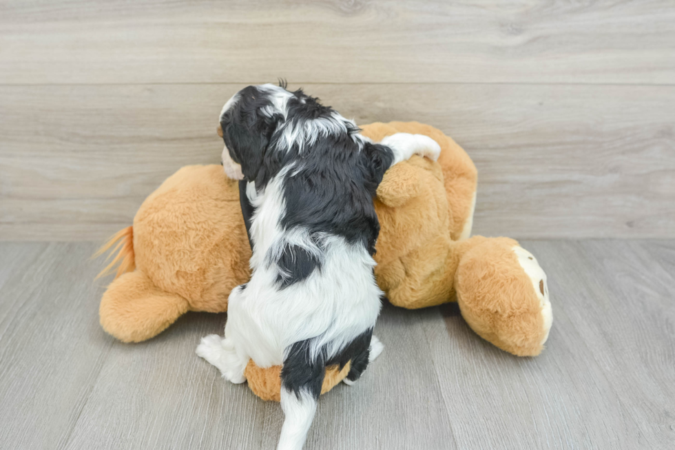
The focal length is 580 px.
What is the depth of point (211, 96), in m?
0.643
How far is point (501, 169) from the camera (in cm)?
70.0
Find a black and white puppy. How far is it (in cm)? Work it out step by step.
Position in the image: (304, 244)
Opposite edges: (296, 448), (310, 98)
Apparent size = √((310 − 296)² + (448 − 98)²) = 350 px
Real size ≈ 29.6 cm
Depth = focal length × real size / apparent size = 580 × 29.6 / 350 = 49.1 cm
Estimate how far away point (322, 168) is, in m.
0.488
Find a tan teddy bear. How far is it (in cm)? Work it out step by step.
Position in the image: (406, 256)
Opposite edges: (102, 249), (533, 256)
Apparent size = √((533 − 102)² + (256 − 249)²) = 431 px
Real size ≈ 42.8 cm
Depth = focal length × real size / apparent size = 580 × 42.8 / 431 = 57.6 cm
